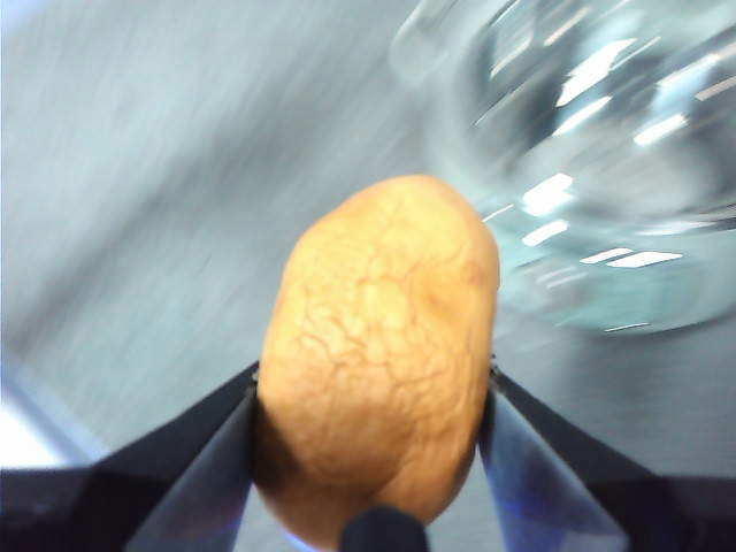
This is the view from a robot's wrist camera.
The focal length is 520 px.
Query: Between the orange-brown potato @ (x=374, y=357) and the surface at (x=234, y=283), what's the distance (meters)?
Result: approx 0.356 m
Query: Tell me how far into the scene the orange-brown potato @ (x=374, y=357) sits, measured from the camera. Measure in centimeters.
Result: Around 9.3 cm.
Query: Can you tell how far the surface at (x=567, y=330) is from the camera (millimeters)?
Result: Its depth is about 359 mm.
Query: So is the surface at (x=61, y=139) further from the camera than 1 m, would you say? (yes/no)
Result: No
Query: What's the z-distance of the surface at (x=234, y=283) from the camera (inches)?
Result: About 16.9 in from the camera.
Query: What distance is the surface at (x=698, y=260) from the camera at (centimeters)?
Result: 24.7 cm, roughly.
